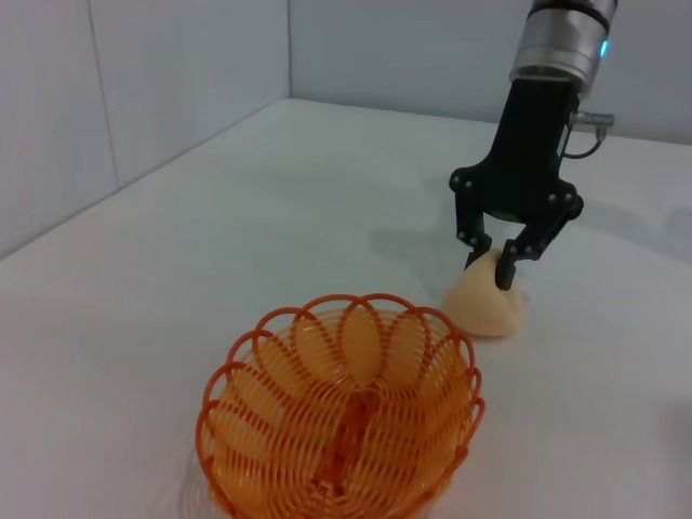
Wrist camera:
### how far is it the pastry seen at [487, 308] to the spot at [116, 430]
No need to be exact.
About 9 inches.

### need distance the spot at [235, 193] to the spot at [396, 426]
No need to be exact.
Approximately 14 inches.

### How far does the camera sit from the pastry seen at [487, 308]? No need to be exact.
Roughly 17 inches.

### So how far away from us is the spot at [235, 193] in this picture? No need to be exact.
26 inches.

### how far away is the spot at [237, 64] from the camera in this shot
No need to be exact.
I'd say 31 inches.

